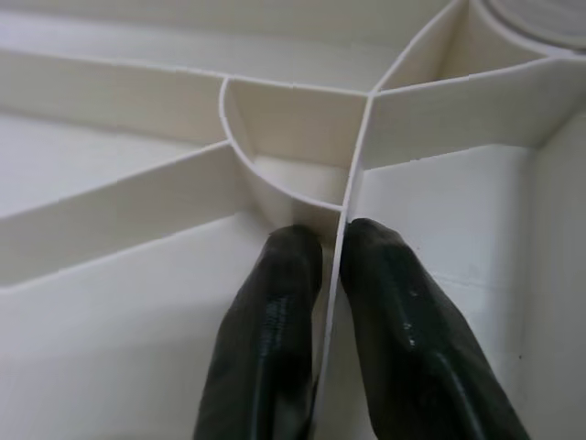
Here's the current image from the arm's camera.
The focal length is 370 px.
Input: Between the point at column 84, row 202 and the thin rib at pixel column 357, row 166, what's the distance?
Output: 8.0 centimeters
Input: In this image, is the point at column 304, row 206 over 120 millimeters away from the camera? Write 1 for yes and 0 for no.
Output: 0
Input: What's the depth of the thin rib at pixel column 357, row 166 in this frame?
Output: 10.4 centimeters
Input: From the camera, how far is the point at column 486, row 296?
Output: 9.6 centimeters
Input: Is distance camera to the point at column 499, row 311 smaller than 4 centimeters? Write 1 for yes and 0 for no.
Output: 0
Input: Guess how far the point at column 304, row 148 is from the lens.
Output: 12.0 centimeters
